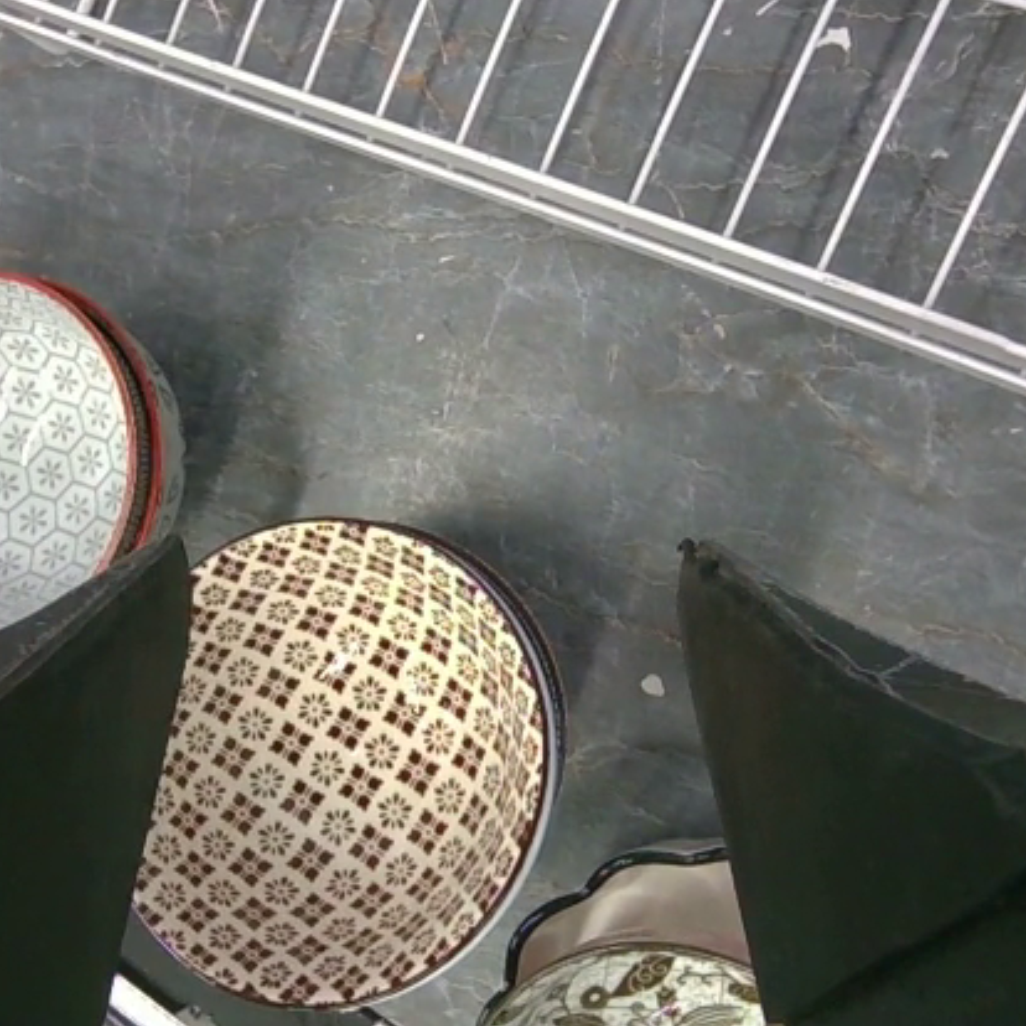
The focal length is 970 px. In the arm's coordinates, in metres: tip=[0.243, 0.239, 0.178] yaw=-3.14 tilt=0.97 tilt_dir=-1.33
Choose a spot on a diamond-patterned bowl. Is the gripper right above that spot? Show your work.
Diamond-patterned bowl: at (6, 447)
Going straight down, the gripper lands at: (605, 538)
Error right in the picture ~ -0.183 m
Error up in the picture ~ 0.028 m
Picture right, in the arm's axes = (cos(yaw), sin(yaw)) = (cos(-3.14), sin(-3.14)) = (-1.000, -0.002)
Picture up, in the arm's axes = (-sin(yaw), cos(yaw)) = (0.002, -1.000)
Move = error right * picture right + error up * picture up = -0.183 * (-1.000, -0.002) + 0.028 * (0.002, -1.000) = (0.183, -0.028) m
Target = tip + move = (0.243, 0.239) + (0.183, -0.028) = (0.426, 0.211) m
Length of the move = sqrt(0.183**2 + (-0.028)**2) = 0.185 m
Lined up (within 0.02 m)? 0.185 >= 0.02, so no
